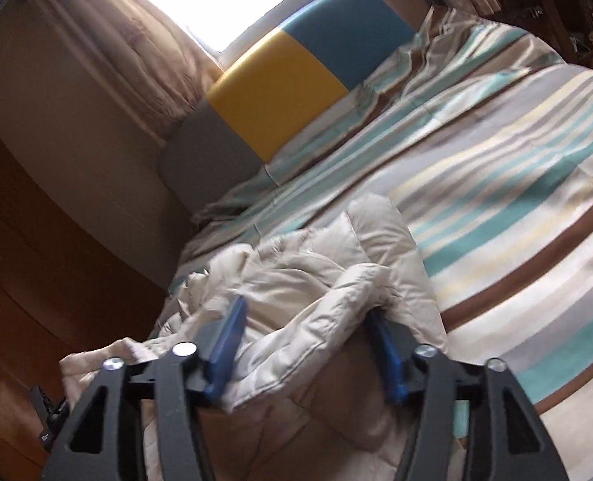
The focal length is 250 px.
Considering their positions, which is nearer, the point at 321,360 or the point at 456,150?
the point at 321,360

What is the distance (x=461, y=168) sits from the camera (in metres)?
0.203

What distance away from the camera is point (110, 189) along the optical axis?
1.216m

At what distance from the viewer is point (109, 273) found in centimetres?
139.0

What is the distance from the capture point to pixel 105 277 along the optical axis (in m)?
1.341

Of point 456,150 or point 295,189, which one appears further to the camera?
point 295,189

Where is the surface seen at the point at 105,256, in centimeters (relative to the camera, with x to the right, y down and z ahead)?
(-135.6, 11.7, 142.1)

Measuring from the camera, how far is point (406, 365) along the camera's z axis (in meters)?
0.069

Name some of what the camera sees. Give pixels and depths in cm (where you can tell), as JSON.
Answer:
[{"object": "beige quilted jacket", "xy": [303, 276]}, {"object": "brown wooden wall", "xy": [35, 251]}, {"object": "striped bed cover", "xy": [510, 178], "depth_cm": 15.9}, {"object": "headboard", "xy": [286, 83], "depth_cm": 73.1}, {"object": "curtain", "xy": [130, 45]}]

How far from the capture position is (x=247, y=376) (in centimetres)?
8.2

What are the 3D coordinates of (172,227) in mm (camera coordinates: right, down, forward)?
(-747, -77, 1406)

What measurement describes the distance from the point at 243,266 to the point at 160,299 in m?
1.646

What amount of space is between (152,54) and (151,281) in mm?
1532

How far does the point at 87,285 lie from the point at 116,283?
231 mm

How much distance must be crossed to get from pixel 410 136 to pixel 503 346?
1.187ft

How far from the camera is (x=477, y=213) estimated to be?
0.581 ft

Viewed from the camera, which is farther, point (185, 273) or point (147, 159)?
point (147, 159)

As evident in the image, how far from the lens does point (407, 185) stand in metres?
0.246
